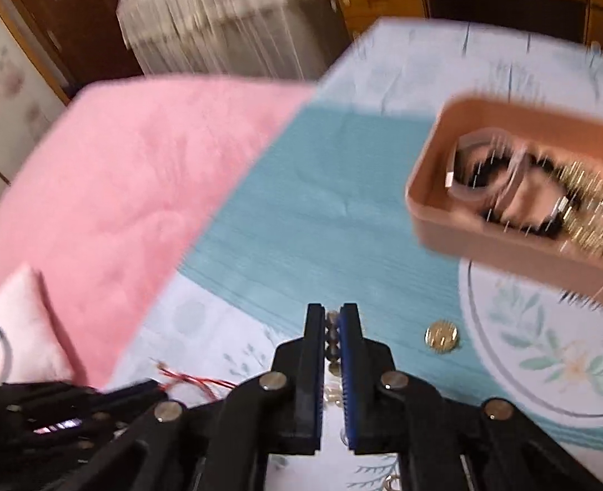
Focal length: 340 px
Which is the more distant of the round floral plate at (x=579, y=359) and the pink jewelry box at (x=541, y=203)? pink jewelry box
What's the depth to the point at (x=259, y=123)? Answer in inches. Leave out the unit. 23.4
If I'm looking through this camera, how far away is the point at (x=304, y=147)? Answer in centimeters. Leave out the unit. 32.9
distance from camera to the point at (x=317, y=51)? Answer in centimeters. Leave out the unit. 114.1
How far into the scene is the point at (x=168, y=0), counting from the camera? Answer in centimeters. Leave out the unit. 123.8
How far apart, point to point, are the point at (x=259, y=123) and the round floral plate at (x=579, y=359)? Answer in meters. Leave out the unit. 0.590
